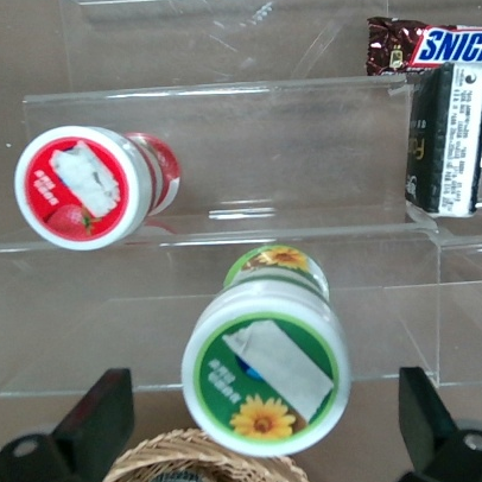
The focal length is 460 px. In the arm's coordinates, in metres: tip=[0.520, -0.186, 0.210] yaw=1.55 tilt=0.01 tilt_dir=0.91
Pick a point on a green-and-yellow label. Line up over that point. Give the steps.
Green-and-yellow label: at (266, 372)
Going straight down, the gripper lands at: (267, 372)
Error right in the image ~ 0.001 m
Error up in the image ~ 0.006 m
Image right, in the arm's axes = (cos(yaw), sin(yaw)) = (cos(1.55), sin(1.55)) = (0.021, 1.000)
Image up, in the arm's axes = (-sin(yaw), cos(yaw)) = (-1.000, 0.021)
Move = error right * image right + error up * image up = 0.001 * (0.021, 1.000) + 0.006 * (-1.000, 0.021) = (-0.006, 0.001) m
New position = tip + move = (0.520, -0.186) + (-0.006, 0.001) = (0.514, -0.185) m
Distance to move = sqrt((-0.006)**2 + 0.001**2) = 0.006 m
Lined up to begin with (within 0.02 m)? 0.006 < 0.02, so yes
